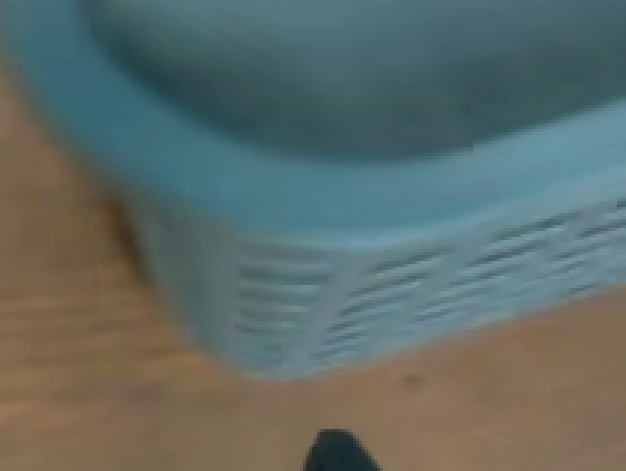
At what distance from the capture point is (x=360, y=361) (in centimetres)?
45.1

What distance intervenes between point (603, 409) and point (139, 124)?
0.34 meters

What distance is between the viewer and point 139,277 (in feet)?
1.51

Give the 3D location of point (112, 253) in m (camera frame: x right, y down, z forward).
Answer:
(-0.097, 0.009, 0.464)

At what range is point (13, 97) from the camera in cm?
49.2

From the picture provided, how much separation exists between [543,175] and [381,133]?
0.958 feet

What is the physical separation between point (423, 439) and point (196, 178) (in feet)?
0.97

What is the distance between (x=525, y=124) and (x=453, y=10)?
0.235 ft

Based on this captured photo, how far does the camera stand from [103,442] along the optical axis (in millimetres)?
428

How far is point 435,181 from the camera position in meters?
0.19

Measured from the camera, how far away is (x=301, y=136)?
474 millimetres

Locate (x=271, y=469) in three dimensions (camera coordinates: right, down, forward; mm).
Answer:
(-20, 100, 434)

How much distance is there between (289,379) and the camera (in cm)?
44.8

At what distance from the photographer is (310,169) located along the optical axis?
18.3 cm

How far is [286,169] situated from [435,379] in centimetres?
29.8

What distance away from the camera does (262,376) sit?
0.45m

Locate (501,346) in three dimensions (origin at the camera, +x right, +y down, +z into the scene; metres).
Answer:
(0.081, 0.049, 0.475)
